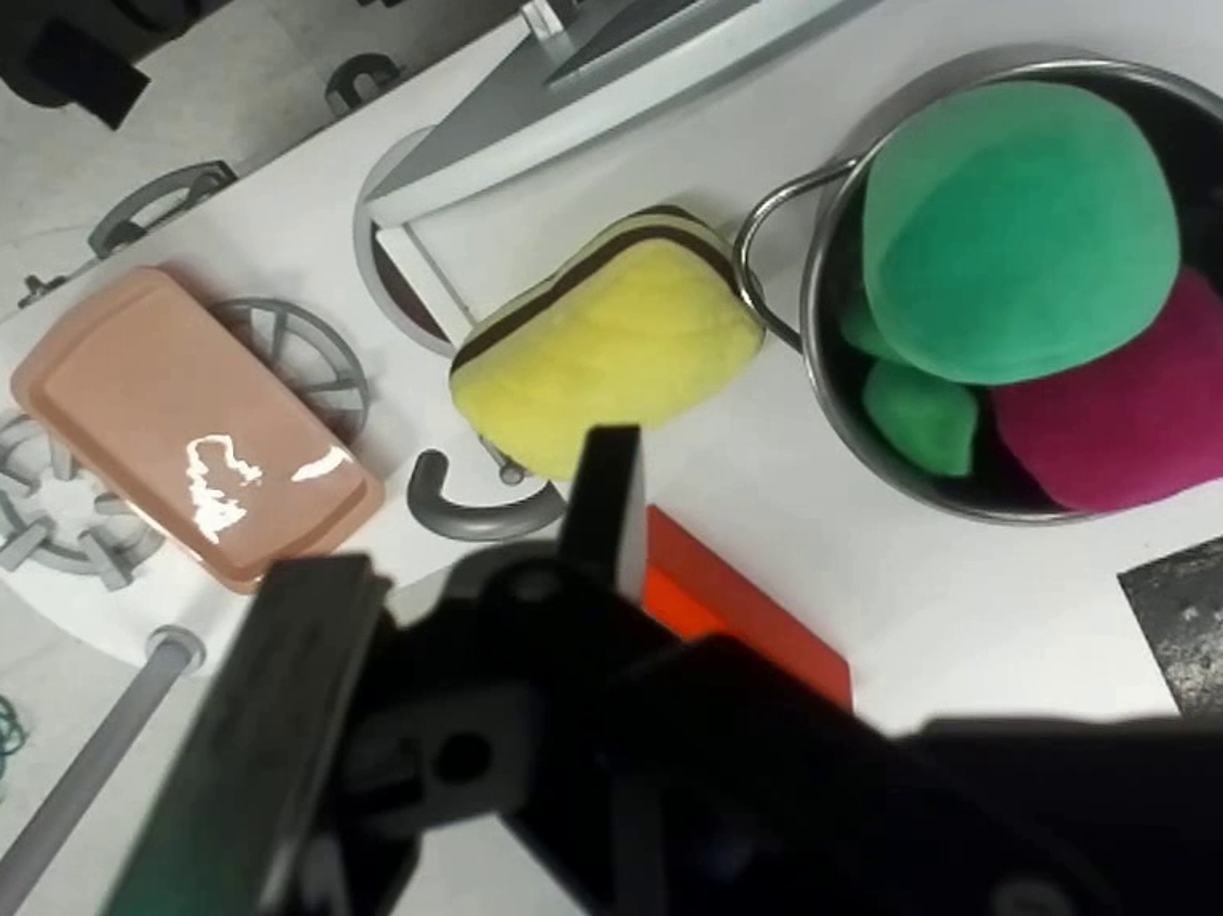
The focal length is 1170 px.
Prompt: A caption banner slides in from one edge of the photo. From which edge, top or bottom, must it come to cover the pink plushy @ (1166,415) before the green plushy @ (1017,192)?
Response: bottom

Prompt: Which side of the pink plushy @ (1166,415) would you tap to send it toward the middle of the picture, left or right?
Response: right

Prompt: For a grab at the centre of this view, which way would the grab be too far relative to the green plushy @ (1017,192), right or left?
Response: left

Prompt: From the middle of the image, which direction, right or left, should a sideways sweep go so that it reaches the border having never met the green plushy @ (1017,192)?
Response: left

